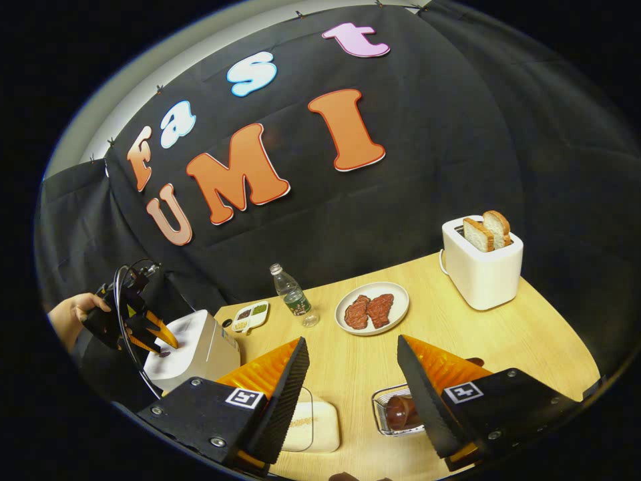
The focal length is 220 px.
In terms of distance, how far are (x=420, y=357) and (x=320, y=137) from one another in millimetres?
669

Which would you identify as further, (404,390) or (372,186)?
(372,186)

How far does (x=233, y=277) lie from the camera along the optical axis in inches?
35.69

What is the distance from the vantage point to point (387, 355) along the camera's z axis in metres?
0.38

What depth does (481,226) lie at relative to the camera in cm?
34.1

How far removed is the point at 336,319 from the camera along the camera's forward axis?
528 millimetres

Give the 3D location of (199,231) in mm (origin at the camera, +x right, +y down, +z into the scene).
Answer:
(-537, -47, 833)

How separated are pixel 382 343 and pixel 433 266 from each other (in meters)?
0.34

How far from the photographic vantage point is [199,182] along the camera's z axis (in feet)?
2.37

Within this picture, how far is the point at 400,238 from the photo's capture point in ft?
2.28

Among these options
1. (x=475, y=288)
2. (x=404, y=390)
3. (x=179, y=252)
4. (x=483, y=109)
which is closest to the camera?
(x=404, y=390)

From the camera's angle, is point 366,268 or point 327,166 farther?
point 366,268

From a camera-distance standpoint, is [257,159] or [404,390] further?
[257,159]

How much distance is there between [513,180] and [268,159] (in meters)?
0.87

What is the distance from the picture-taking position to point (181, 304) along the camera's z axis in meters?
1.25

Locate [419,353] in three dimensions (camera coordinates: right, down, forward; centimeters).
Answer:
(5.9, 7.9, 10.4)

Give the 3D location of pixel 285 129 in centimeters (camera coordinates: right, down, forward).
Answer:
(-12.4, -40.2, 59.9)

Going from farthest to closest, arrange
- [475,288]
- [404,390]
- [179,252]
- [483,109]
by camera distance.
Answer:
[179,252]
[483,109]
[475,288]
[404,390]

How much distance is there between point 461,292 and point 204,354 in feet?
2.06

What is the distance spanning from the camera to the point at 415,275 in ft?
2.00

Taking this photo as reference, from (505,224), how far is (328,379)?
522 mm

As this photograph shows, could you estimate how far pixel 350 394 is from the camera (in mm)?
313

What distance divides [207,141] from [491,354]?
3.540 ft
